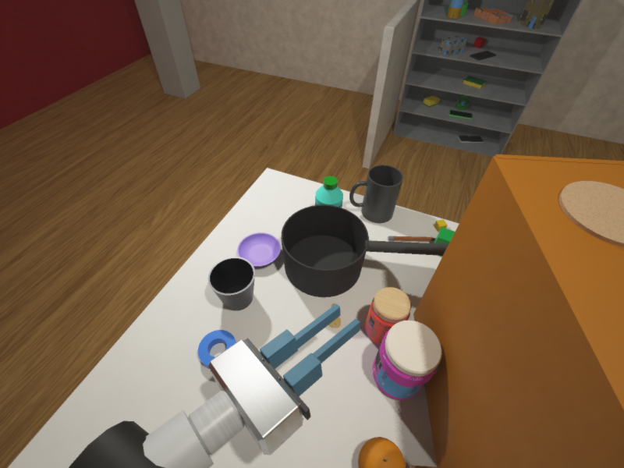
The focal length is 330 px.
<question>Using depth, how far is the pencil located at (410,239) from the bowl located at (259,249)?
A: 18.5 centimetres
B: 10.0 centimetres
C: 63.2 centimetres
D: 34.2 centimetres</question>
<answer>D</answer>
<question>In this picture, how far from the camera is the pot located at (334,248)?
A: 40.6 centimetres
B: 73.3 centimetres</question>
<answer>B</answer>
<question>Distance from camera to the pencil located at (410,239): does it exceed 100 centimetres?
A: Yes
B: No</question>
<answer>B</answer>
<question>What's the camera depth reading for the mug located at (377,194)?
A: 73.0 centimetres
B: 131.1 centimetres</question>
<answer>A</answer>
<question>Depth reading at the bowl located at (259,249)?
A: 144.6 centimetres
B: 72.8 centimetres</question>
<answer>B</answer>
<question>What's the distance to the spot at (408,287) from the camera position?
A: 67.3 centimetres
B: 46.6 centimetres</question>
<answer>A</answer>
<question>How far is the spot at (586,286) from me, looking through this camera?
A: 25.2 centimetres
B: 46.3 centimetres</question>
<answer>A</answer>
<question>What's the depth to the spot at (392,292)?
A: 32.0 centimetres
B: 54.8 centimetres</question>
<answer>B</answer>
